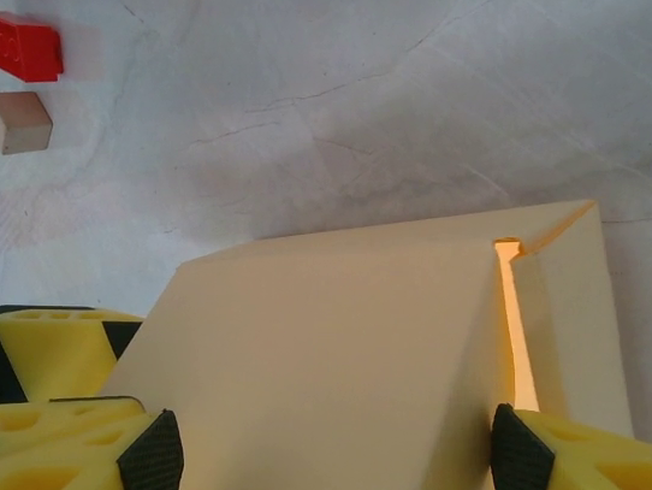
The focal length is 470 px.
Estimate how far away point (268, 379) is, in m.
0.12
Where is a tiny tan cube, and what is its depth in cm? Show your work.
Position in the image: (17, 118)
Edge pixels: (18, 93), (20, 152)
Apparent size = √((20 - 18)² + (152 - 93)²) = 59 px
Real size ≈ 4.0 cm
Distance = focal length × real size / apparent size = 470 × 4.0 / 59 = 31.9 cm
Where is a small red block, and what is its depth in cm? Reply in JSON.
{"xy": [23, 46], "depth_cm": 27.3}
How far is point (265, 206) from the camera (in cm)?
21.4
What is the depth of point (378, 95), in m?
0.16
